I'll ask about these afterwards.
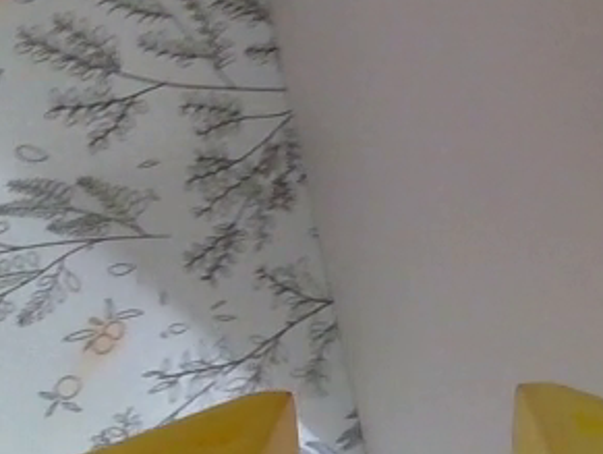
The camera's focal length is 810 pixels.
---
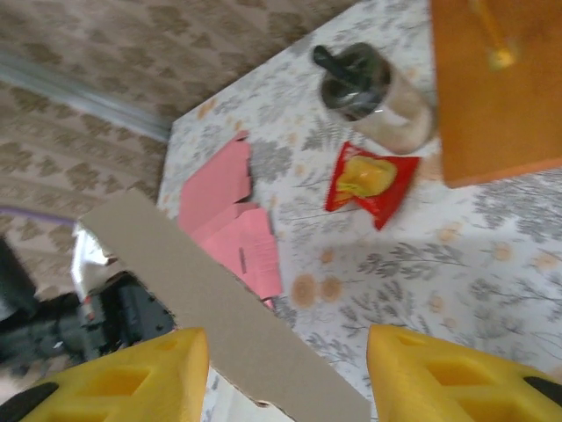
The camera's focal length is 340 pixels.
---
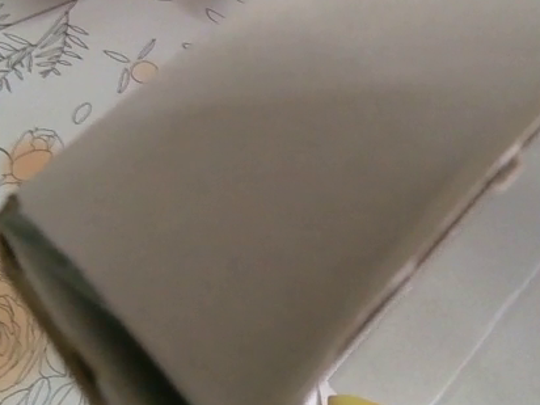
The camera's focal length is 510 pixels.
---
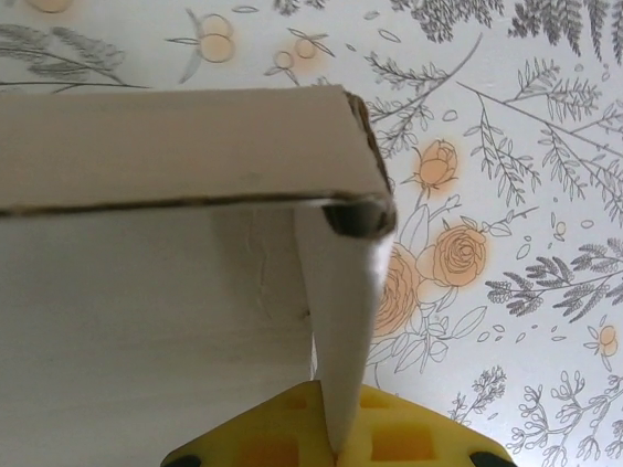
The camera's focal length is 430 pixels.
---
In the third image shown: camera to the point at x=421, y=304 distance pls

16.1cm

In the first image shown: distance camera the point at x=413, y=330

20.7cm

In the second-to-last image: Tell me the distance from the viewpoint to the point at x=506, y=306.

16.4cm

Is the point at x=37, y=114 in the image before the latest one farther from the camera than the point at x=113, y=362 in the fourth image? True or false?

True

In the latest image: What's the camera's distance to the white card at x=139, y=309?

13.9cm

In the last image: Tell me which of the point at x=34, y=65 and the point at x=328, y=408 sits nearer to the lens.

The point at x=328, y=408

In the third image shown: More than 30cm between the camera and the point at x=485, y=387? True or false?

False

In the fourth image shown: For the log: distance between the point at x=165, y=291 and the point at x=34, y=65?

7.6cm

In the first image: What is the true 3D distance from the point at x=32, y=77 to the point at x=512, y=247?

11.8cm

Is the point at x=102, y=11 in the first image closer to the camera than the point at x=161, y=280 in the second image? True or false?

False

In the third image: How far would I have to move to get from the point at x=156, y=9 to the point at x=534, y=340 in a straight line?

17.4cm

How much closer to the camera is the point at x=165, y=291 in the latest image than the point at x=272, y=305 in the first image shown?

10.4cm

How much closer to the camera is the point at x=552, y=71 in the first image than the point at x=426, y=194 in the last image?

4.5cm

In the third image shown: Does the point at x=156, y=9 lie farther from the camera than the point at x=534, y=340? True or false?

True

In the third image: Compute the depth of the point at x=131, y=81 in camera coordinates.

18.0cm

